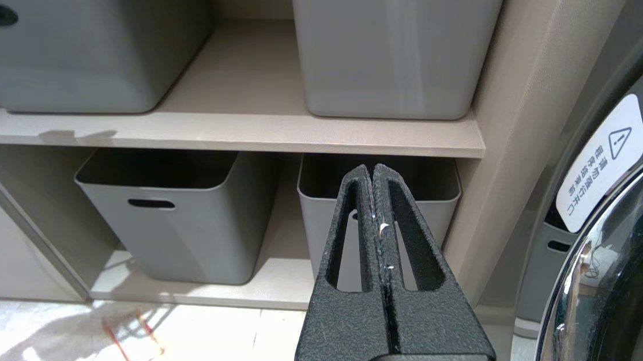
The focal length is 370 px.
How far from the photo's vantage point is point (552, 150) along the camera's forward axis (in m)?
0.385

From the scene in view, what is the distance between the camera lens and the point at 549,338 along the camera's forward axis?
10.69 inches

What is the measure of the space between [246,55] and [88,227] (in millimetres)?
474

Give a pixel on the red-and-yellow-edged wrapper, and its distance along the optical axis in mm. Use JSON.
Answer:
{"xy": [134, 339], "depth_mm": 741}

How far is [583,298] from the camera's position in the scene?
0.803 feet

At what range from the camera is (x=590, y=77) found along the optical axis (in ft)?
1.074

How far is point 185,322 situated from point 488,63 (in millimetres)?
718

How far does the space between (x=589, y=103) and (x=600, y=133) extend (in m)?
0.035

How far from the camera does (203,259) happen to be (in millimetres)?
716

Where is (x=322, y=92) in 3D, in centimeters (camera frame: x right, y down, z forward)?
(0.0, -11.5, 49.1)

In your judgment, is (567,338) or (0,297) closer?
(567,338)

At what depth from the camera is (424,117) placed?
496 millimetres

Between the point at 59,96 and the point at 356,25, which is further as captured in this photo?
the point at 59,96

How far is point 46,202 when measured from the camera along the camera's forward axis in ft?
2.200

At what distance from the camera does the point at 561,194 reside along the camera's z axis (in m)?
0.271

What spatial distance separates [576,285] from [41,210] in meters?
0.779

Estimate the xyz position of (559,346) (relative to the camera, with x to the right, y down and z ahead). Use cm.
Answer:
(17.8, 12.5, 26.5)

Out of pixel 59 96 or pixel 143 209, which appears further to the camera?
pixel 143 209
